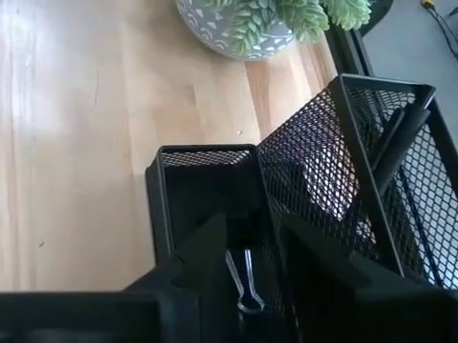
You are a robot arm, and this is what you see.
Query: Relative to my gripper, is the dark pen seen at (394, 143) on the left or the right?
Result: right
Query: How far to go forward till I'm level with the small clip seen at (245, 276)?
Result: 3.0cm
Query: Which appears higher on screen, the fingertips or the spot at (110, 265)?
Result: the fingertips
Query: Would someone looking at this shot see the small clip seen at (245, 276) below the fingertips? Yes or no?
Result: yes
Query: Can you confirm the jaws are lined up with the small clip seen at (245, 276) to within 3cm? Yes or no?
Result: no
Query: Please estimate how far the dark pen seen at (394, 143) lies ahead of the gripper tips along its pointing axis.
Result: 2.8cm
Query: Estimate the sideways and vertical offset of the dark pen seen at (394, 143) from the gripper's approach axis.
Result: right 5.8cm and up 2.2cm
